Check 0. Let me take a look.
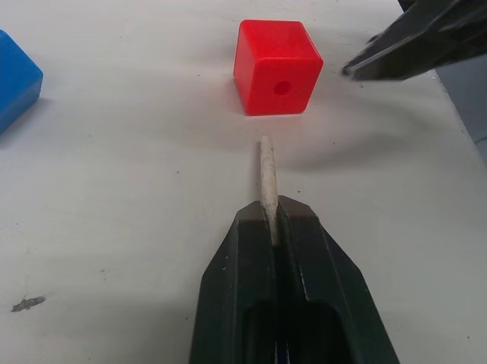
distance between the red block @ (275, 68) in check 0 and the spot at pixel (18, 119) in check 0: 108 mm
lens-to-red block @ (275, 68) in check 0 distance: 120 mm
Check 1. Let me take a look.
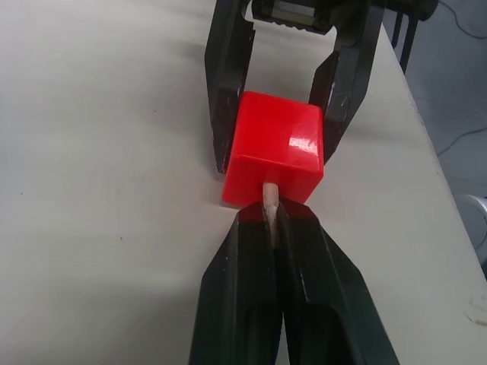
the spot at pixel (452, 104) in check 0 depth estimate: 171 mm
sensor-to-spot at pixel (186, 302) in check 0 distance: 89 mm
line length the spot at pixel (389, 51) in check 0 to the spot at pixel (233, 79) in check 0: 81 mm
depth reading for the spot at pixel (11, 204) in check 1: 104 mm
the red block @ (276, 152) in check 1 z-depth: 94 mm
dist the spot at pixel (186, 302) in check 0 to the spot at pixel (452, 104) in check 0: 179 mm
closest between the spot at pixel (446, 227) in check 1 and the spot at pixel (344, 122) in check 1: the spot at pixel (344, 122) in check 1
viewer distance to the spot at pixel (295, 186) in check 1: 98 mm
